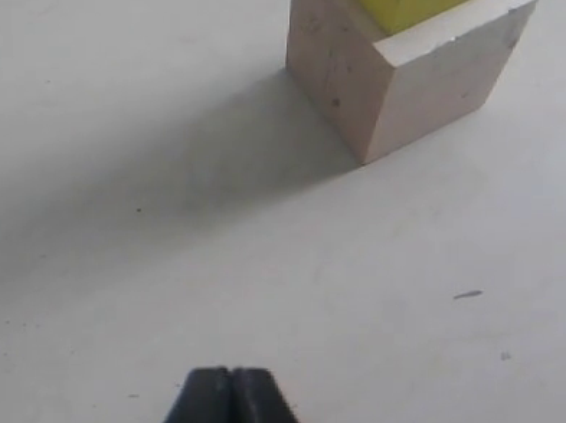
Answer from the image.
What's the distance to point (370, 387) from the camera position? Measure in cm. I'd say 31.8 cm.
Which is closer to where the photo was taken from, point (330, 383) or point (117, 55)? Point (330, 383) is in front.
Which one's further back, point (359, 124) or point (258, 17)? Point (258, 17) is further.
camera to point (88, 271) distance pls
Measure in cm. Point (88, 271) sits about 33.7 cm away.
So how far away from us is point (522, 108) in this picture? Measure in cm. Around 39.8 cm.
